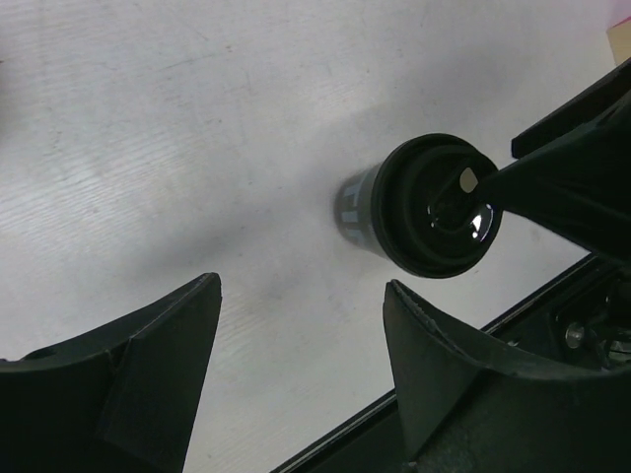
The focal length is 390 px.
Q: Let me check the distance from the spot at (474, 221) to the spot at (133, 331). Measure in centimetres.
A: 20.1cm.
Q: For this photo, is the spot at (445, 160) or the spot at (133, 331) closer to the camera?
A: The spot at (133, 331).
Q: Would you say the spot at (474, 221) or the spot at (440, 313) is farther from the camera?
A: The spot at (474, 221).
Q: Estimate depth: the spot at (577, 101). Measure in centimetres.
A: 19.8cm.
Q: Give me the range from the camera to the spot at (605, 147). Measure in centimetres.
A: 16.1cm.
Q: the depth at the spot at (463, 16), in centimetres?
A: 35.8cm.
